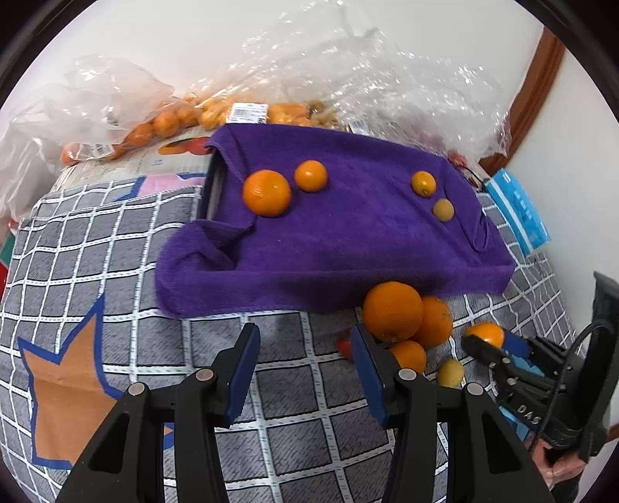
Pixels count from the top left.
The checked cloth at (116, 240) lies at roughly 16.4 cm from the camera.
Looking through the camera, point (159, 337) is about 13.1 cm away.
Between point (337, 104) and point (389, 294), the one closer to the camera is point (389, 294).
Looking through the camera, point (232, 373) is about 7.6 cm away.
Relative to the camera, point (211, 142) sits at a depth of 20.6 cm.
